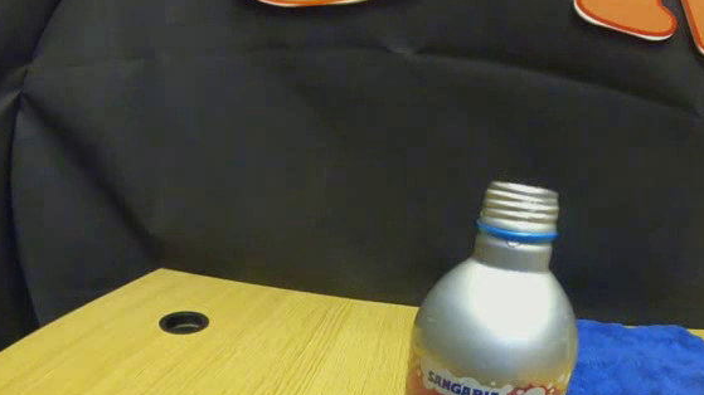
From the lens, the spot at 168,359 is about 0.288 m away.
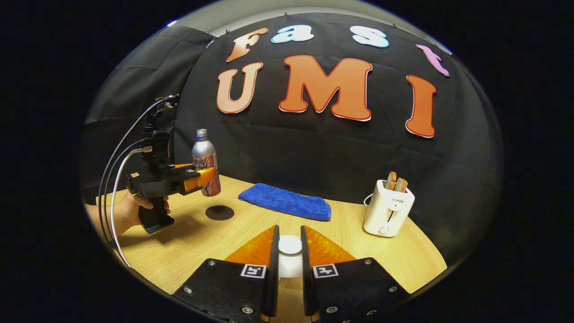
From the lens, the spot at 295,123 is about 0.591 m away.
